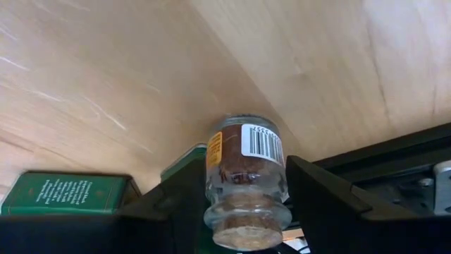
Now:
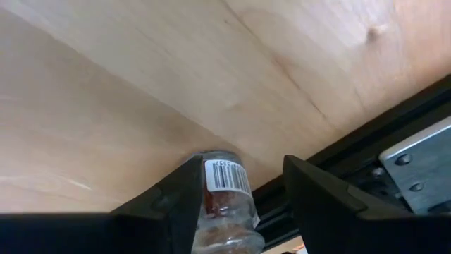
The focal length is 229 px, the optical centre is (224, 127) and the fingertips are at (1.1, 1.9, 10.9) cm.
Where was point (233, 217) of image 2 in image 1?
[262, 186]
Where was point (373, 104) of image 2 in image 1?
[445, 109]
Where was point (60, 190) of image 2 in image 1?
[97, 123]
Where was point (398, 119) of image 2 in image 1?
out of view
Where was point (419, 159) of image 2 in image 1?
out of view
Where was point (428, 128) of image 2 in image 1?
out of view
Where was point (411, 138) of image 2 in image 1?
out of view
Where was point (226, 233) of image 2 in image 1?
[253, 200]
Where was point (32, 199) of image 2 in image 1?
[69, 125]
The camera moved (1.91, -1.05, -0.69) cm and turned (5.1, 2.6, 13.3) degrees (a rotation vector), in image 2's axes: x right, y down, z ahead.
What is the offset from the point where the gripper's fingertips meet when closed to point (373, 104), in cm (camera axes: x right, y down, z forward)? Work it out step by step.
In image 1: (445, 109)
Lens distortion: small
Corrected for the turn = (445, 109) rotated by (-5.1, -2.6, -13.3) degrees = (416, 83)
Shift in x = 416 - 373 = 43 px
Pixels from centre = 416 - 224 = 192 px
Depth = (focal length · move right - pixels from centre · move ahead) / shift = (229 · 1.91 - 192 · (-0.69)) / 43 = (437.39 - (-132.48)) / 43 = 569.87 / 43 = 13.3 cm
Right of the camera = (x - centre x) · depth / focal length = (373 - 224) · 13.3 / 229 = 8.7 cm
Down from the camera = (y - centre y) · depth / focal length = (104 - 127) · 13.3 / 229 = -1.3 cm
From the fingertips = (right, down, depth) - fingertips = (8.7, -1.3, 13.3) - (1.1, 1.9, 10.9) = (7.6, -3.2, 2.4) cm
Between the fingers? no
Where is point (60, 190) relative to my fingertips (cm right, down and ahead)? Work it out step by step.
In image 1: (97, 123)
Lens distortion: small
Corrected for the turn = (97, 123) rotated by (-5.1, -2.6, -13.3) degrees = (87, 175)
Shift in x = 87 - 60 = 27 px
Pixels from centre = 87 - 224 = -137 px
Depth = (focal length · move right - pixels from centre · move ahead) / shift = (229 · 1.91 - (-137) · (-0.69)) / 27 = (437.39 - 94.53) / 27 = 342.86 / 27 = 12.7 cm
Right of the camera = (x - centre x) · depth / focal length = (60 - 224) · 12.7 / 229 = -9.1 cm
Down from the camera = (y - centre y) · depth / focal length = (190 - 127) · 12.7 / 229 = 3.5 cm
From the fingertips = (right, down, depth) - fingertips = (-9.1, 3.5, 12.7) - (1.1, 1.9, 10.9) = (-10.2, 1.6, 1.8) cm
Between the fingers? no
